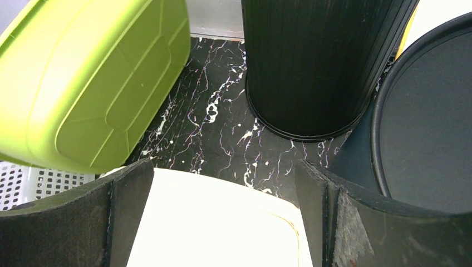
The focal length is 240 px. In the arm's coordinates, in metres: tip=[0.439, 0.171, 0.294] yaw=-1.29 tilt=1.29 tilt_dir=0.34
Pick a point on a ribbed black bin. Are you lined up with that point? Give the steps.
Ribbed black bin: pixel (320, 43)
Spot straight below the gripper: (243, 189)
Error right in the image: about 0.083 m
Error up in the image: about 0.130 m
Image right, in the arm's axes = (cos(yaw), sin(yaw)) = (cos(-1.29), sin(-1.29)) = (0.277, -0.961)
Image up, in the arm's axes = (-sin(yaw), cos(yaw)) = (0.961, 0.277)
Move = error right * image right + error up * image up = 0.083 * (0.277, -0.961) + 0.130 * (0.961, 0.277) = (0.148, -0.044) m
Target = tip + move = (0.439, 0.171) + (0.148, -0.044) = (0.587, 0.127) m
Distance to move = sqrt(0.148^2 + (-0.044)^2) = 0.154 m
Lined up (within 0.02 m)? 0.154 >= 0.02, so no
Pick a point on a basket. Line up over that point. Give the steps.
Basket: pixel (30, 183)
Spot straight below the gripper: (243, 189)
Error right in the image: about -0.347 m
Error up in the image: about 0.040 m
Image right, in the arm's axes = (cos(yaw), sin(yaw)) = (cos(-1.29), sin(-1.29)) = (0.277, -0.961)
Image up, in the arm's axes = (-sin(yaw), cos(yaw)) = (0.961, 0.277)
Move = error right * image right + error up * image up = -0.347 * (0.277, -0.961) + 0.040 * (0.961, 0.277) = (-0.058, 0.345) m
Target = tip + move = (0.439, 0.171) + (-0.058, 0.345) = (0.381, 0.516) m
Distance to move = sqrt((-0.058)^2 + 0.345^2) = 0.350 m
Lined up to begin with (within 0.02 m)? 0.350 >= 0.02, so no
